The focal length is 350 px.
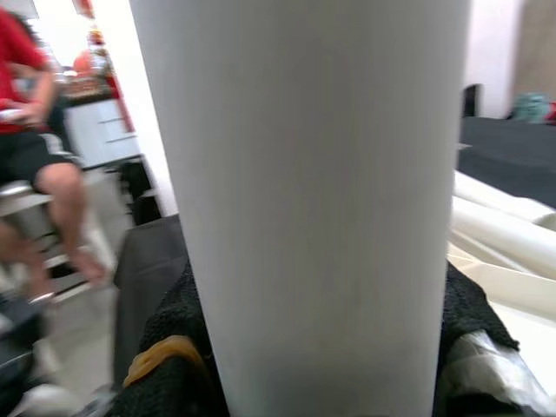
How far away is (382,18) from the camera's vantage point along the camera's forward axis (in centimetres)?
4.0

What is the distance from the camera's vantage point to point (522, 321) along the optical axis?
0.872ft

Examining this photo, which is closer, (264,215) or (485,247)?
(264,215)

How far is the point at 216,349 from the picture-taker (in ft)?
0.194

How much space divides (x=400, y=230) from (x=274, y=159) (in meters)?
0.021

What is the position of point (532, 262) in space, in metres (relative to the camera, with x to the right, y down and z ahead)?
(0.219, 0.048, 0.302)

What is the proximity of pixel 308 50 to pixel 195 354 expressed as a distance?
5.4 centimetres

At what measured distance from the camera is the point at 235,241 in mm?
52

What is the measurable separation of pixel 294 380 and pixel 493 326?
0.037 meters

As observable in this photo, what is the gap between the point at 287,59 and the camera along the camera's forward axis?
1.61 inches

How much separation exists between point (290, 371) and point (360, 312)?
1.6cm

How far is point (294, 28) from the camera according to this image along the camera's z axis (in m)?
0.040

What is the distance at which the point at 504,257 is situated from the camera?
319 millimetres

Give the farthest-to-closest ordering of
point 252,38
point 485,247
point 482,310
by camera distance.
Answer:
point 485,247
point 482,310
point 252,38

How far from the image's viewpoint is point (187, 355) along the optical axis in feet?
0.202

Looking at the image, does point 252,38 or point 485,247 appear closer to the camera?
point 252,38

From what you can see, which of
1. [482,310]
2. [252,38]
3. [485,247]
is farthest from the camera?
[485,247]

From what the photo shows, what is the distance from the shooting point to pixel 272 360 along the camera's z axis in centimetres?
5.7

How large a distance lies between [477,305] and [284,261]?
4.0 cm

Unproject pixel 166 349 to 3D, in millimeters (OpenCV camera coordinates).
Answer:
(-20, 25, 61)

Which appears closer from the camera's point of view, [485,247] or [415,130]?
[415,130]

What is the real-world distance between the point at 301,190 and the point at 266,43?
19 millimetres

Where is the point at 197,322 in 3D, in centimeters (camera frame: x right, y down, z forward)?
(-1.5, 2.1, 6.3)
